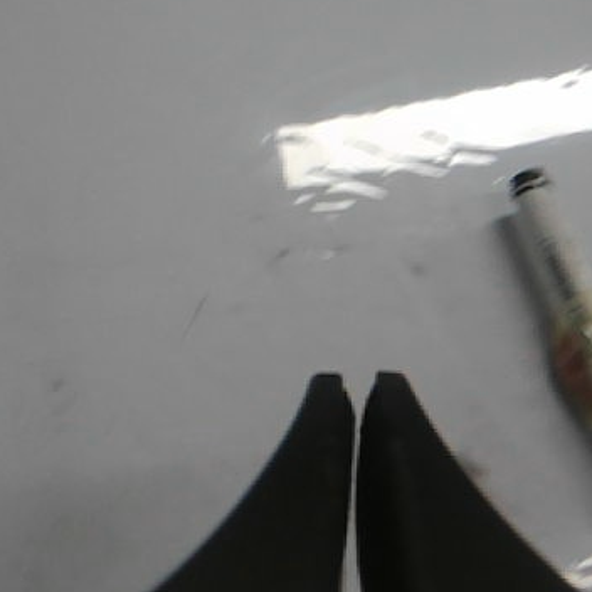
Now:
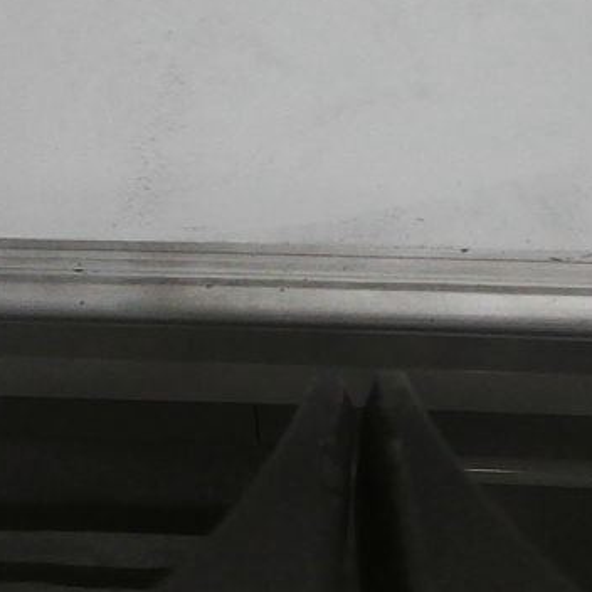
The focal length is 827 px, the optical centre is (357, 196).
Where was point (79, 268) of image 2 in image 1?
out of view
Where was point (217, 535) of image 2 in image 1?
on the gripper
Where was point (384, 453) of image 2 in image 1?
on the gripper
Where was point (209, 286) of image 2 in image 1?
out of view
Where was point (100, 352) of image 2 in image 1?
out of view
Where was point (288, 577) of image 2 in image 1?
on the gripper
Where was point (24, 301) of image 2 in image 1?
out of view
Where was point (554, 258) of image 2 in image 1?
out of view
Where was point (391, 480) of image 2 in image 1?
on the gripper
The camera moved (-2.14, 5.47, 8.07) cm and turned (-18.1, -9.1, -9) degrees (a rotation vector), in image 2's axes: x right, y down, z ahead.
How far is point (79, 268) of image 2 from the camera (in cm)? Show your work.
Same point in image 1: out of view, so can't triangulate
Depth by eye ≈ 21.5 cm
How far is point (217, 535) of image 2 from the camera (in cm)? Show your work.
Same point in image 1: it moves with the camera, so can't triangulate
Depth by eye ≈ 7.4 cm
